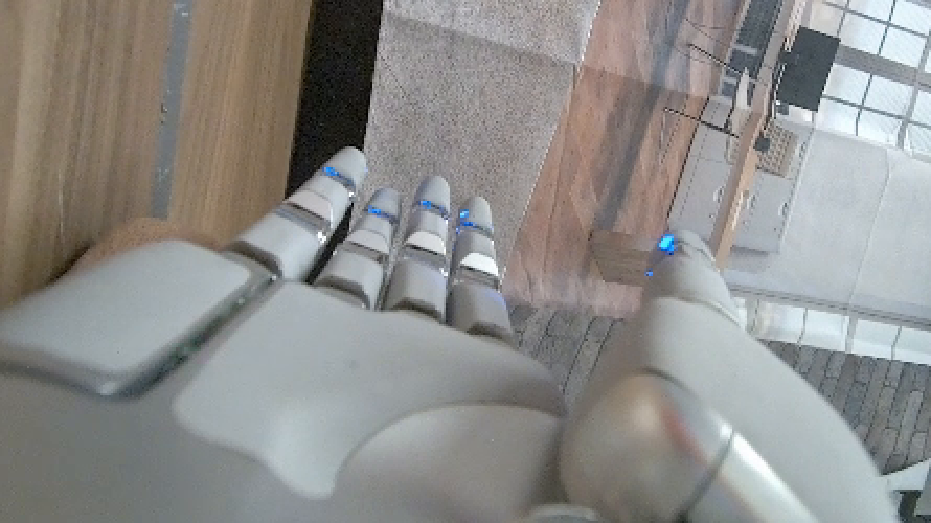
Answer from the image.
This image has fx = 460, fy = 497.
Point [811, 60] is 51.5cm above the table.
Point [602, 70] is 28.5cm above the table.
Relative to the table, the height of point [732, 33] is 41.6cm.
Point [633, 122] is 33.1cm above the table.
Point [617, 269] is 35.3cm above the table.
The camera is 11.7cm above the table.
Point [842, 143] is 58.5cm above the table.
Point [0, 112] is 0.0cm above the table.
